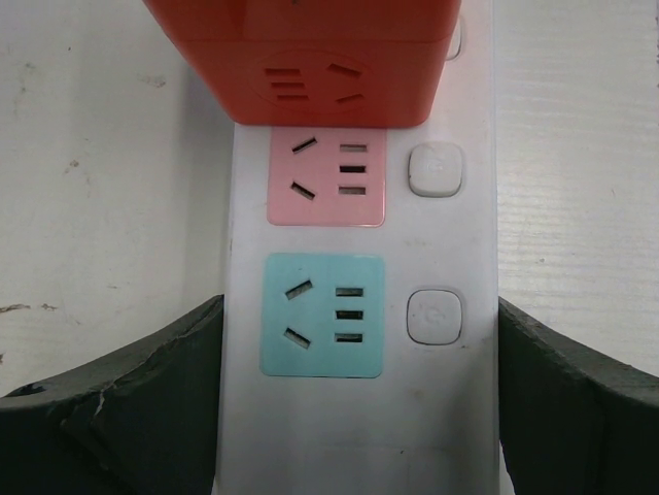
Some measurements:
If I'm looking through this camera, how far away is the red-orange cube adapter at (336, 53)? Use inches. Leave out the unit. 3.8
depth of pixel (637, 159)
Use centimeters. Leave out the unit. 15.4
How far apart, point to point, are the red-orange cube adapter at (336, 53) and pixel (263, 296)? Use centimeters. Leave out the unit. 6.4
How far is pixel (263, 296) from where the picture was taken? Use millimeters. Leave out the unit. 124
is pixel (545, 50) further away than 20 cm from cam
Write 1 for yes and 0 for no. 0
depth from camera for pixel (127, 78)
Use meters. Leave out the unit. 0.176
